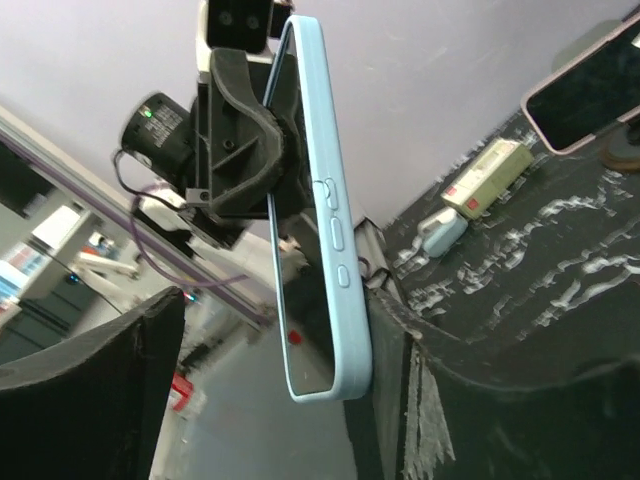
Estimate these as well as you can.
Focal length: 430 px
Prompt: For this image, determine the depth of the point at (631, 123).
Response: 48.3 centimeters

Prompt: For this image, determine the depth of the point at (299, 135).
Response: 18.3 centimeters

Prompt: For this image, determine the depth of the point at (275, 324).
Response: 85.9 centimeters

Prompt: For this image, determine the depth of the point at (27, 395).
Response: 6.0 centimeters

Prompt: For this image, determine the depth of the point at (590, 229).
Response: 45.2 centimeters

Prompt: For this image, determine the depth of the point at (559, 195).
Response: 51.6 centimeters

